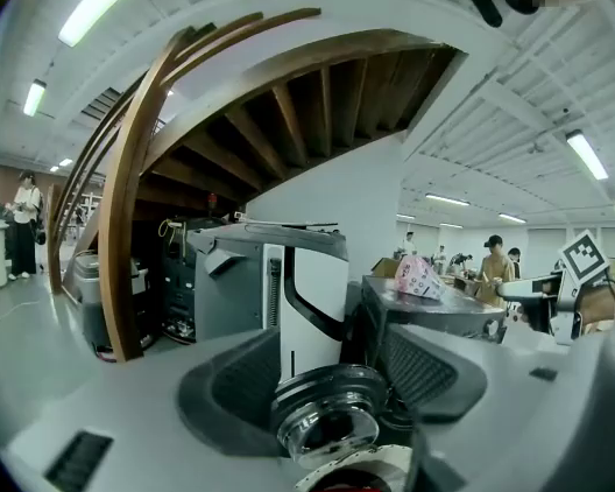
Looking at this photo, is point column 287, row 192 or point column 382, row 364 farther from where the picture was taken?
My answer is point column 287, row 192.
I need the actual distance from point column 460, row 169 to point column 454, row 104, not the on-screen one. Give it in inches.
My estimate is 76.6 inches.
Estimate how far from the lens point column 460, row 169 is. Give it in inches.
Somewhere near 88.3 inches.
